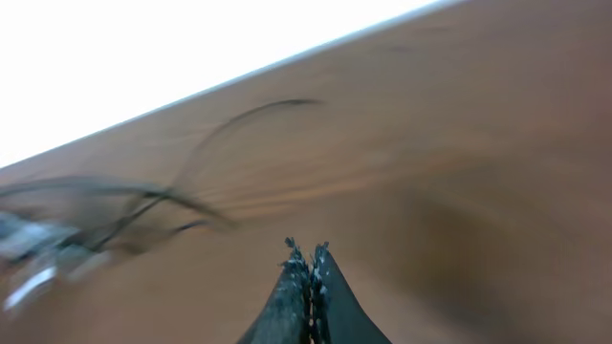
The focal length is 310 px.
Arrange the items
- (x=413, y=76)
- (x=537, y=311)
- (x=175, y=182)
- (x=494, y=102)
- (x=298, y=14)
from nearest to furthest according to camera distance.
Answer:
(x=537, y=311), (x=494, y=102), (x=413, y=76), (x=175, y=182), (x=298, y=14)

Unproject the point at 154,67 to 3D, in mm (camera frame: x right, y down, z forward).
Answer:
(-296, -205, 614)

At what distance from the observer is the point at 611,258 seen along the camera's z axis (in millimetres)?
250

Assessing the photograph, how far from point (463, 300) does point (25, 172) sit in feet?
3.127

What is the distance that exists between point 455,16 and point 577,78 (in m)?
0.219

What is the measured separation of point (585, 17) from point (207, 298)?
0.598 m

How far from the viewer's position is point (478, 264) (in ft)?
0.921

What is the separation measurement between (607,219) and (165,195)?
1.770 ft

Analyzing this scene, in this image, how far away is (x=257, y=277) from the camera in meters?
0.354

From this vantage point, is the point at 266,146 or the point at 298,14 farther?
the point at 298,14

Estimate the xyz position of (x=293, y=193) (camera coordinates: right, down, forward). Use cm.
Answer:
(-1.3, 3.0, 40.8)

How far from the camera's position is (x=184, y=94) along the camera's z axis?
0.663 metres

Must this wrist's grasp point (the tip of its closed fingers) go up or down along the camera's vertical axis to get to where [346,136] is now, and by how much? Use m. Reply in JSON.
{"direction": "up", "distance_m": 0.083}

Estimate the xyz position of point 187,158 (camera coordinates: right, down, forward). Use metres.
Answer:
(-0.201, -0.022, 0.541)

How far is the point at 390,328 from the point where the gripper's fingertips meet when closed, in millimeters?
224

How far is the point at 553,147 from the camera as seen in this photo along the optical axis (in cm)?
31.9

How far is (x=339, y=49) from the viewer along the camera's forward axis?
57.0 cm

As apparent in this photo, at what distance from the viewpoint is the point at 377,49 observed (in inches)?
20.84

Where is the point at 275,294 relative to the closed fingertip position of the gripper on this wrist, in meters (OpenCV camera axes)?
(-0.006, -0.005, -0.021)

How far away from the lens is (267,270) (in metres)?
0.355

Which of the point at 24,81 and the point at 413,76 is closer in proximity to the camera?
the point at 413,76

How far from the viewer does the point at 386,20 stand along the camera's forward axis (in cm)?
56.9

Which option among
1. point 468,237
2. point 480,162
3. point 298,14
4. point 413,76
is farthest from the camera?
point 298,14

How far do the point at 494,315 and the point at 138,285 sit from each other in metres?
0.412

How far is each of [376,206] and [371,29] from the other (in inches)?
14.86

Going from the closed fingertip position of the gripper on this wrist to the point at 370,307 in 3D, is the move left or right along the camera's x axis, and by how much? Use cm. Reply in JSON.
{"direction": "right", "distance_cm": 6.4}

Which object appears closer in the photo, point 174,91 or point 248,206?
point 248,206
